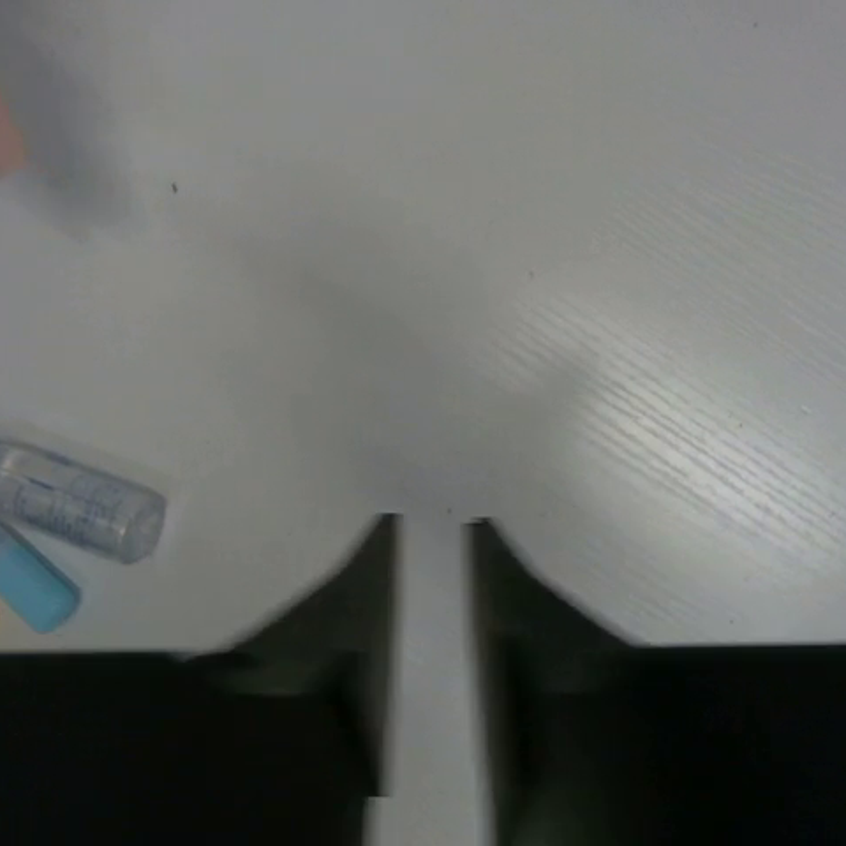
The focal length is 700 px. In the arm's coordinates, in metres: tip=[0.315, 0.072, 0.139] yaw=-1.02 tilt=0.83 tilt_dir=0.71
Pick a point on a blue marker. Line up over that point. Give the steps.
Blue marker: pixel (34, 589)
Going straight down, the gripper lands at: (496, 467)
Error right in the picture ≈ -0.218 m
Error up in the picture ≈ -0.059 m
Picture right, in the arm's axes = (cos(yaw), sin(yaw)) = (cos(-1.02), sin(-1.02)) = (0.523, -0.852)
Picture up, in the arm's axes = (-sin(yaw), cos(yaw)) = (0.852, 0.523)
Move = error right × picture right + error up × picture up = -0.218 × (0.523, -0.852) + (-0.059) × (0.852, 0.523) = (-0.164, 0.155) m
Target = tip + move = (0.315, 0.072) + (-0.164, 0.155) = (0.151, 0.227) m
Distance to move = √((-0.164)² + 0.155²) = 0.226 m
Already lined up (within 0.02 m)? 0.226 ≥ 0.02, so no
